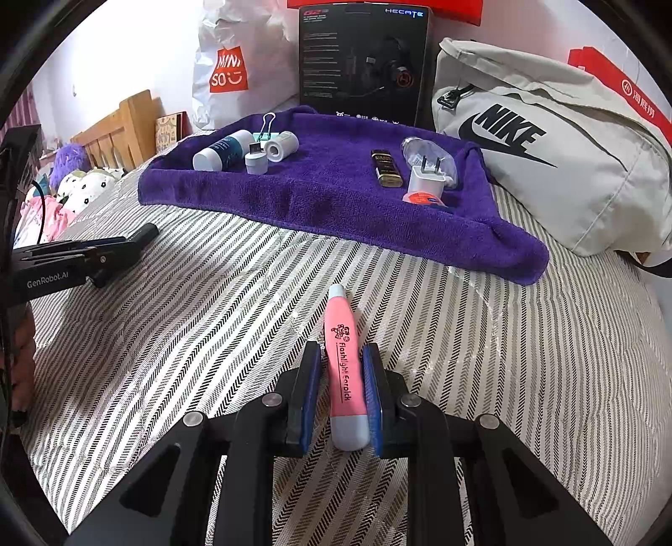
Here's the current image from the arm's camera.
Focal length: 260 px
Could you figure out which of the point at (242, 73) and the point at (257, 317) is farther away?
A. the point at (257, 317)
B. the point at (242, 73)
B. the point at (242, 73)
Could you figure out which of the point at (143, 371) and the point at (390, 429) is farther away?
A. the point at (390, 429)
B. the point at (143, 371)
B. the point at (143, 371)
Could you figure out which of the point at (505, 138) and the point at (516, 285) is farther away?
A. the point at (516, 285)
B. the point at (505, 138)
B. the point at (505, 138)
